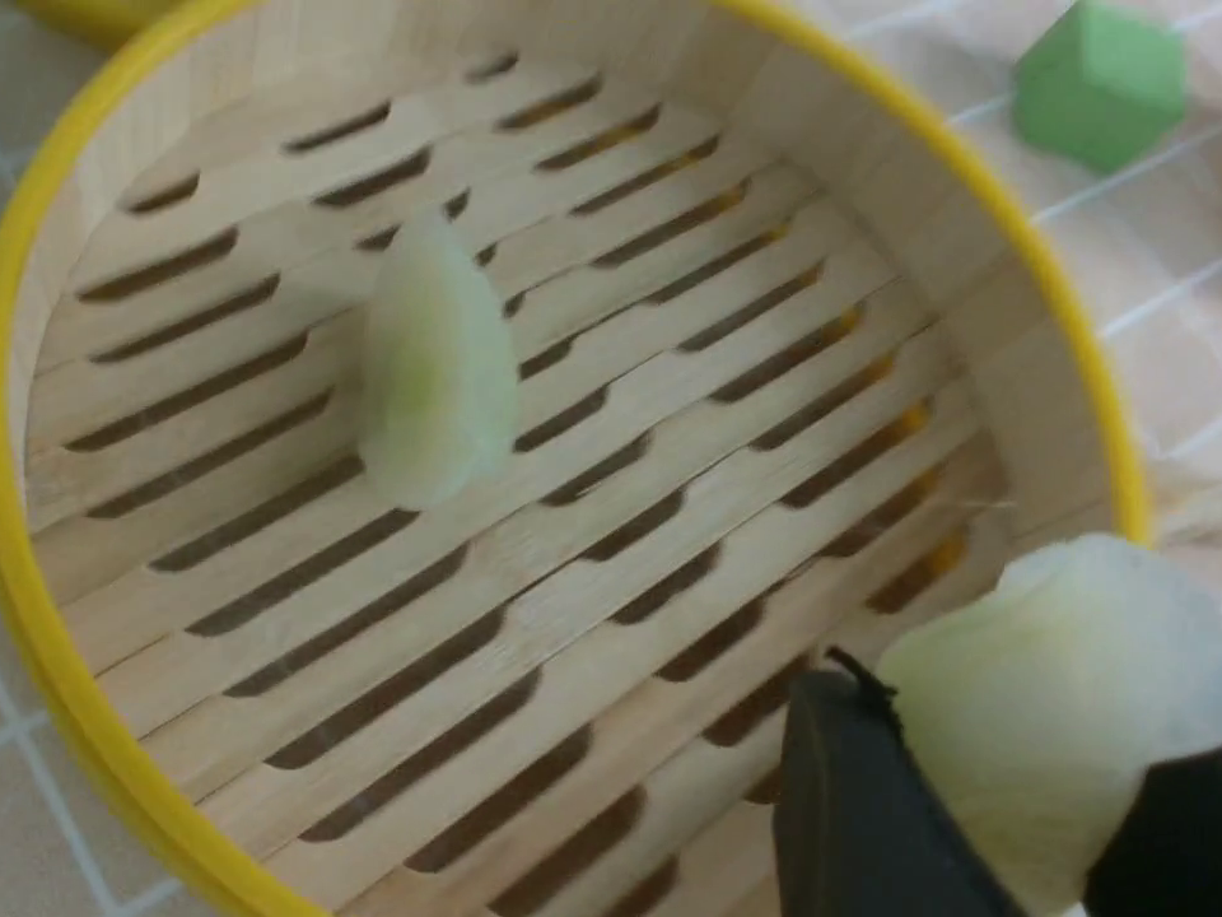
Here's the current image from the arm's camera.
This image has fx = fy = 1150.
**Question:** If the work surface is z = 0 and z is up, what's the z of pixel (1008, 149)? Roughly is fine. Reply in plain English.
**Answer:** Its height is 0 inches.

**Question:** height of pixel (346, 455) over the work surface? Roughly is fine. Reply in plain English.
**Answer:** Its height is 1 inch.

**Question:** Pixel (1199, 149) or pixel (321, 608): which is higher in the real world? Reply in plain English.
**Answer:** Pixel (321, 608) is higher.

